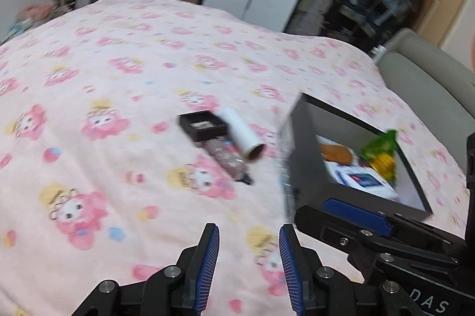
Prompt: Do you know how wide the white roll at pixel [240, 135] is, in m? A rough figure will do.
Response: Approximately 0.04 m.

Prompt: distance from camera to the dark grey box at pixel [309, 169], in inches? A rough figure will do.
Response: The dark grey box at pixel [309, 169] sits about 13 in away.

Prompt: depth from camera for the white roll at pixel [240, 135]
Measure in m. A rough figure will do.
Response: About 0.38 m.

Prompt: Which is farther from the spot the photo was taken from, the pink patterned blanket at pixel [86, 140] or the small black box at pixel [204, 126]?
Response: The small black box is the more distant one.

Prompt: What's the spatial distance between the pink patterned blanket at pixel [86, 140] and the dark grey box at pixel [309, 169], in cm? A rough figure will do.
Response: About 34 cm, straight-line.

